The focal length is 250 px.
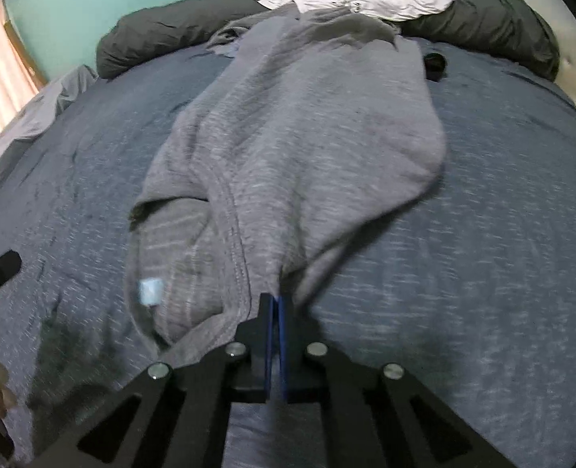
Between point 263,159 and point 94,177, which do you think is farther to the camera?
point 94,177

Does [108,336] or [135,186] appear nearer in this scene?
[108,336]

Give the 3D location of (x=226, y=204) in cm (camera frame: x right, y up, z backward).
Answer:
(-4.1, 2.0, -16.3)

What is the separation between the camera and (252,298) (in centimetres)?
13.5

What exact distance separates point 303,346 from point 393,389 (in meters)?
0.037

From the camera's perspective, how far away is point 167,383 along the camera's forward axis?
59 millimetres

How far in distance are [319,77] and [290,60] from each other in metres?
0.070

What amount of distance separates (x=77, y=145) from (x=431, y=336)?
682 mm

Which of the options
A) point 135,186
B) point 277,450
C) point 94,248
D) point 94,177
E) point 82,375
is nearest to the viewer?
point 277,450

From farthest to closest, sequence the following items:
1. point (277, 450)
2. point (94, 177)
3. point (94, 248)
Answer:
1. point (94, 177)
2. point (94, 248)
3. point (277, 450)

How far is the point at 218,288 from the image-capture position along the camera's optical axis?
15.3 cm

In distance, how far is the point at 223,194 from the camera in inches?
6.60

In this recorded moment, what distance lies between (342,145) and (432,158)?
76 millimetres

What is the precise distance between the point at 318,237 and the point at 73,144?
0.630 meters

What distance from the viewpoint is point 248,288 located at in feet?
0.450

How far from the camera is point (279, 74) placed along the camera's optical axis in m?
0.246

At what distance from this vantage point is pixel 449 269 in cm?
15.7

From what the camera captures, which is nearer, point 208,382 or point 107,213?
point 208,382

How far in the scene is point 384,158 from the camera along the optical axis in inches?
6.84

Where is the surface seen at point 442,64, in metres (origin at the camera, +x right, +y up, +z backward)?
(0.286, 0.307, -0.301)

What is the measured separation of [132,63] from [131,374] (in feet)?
3.375

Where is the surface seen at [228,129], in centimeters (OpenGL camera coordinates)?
(-5.0, 9.0, -19.3)

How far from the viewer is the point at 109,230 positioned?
0.221m
